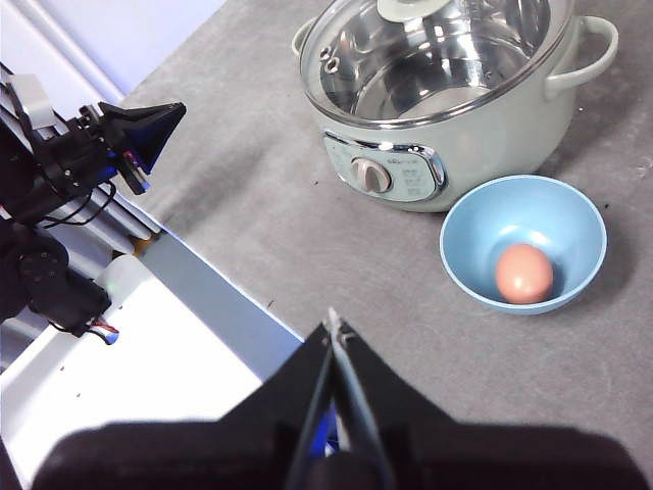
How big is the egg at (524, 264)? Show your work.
Real size ≈ 5.1 cm
Opposite edges: (524, 243), (524, 303)
Size in pixels = 303 − 243 = 60 px
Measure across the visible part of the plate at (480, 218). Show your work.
Real size ≈ 11.9 cm
Opposite edges: (447, 214), (598, 271)
Size in pixels = √((598 − 447)² + (271 − 214)²) = 161 px
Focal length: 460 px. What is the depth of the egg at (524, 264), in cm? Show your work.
Depth = focal length × real size / size in pixels = 460 × 5.1 / 60 = 39.1 cm
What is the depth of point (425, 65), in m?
0.497
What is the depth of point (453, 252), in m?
0.393
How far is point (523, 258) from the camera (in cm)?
36.8
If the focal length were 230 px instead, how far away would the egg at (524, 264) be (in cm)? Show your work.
Depth = focal length × real size / size in pixels = 230 × 5.1 / 60 = 19.6 cm
